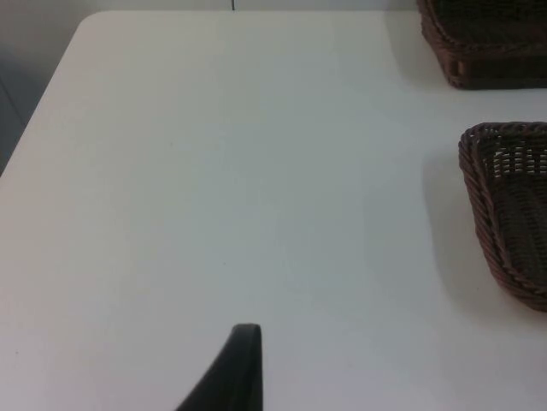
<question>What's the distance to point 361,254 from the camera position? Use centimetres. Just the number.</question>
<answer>47.9</answer>
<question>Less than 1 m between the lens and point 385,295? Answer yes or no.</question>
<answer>Yes.</answer>
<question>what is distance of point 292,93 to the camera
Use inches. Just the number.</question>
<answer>24.8</answer>
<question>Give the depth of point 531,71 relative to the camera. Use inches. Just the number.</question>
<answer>23.4</answer>
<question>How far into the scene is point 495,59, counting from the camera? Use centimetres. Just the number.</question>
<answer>56.5</answer>
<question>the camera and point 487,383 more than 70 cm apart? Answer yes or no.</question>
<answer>No.</answer>
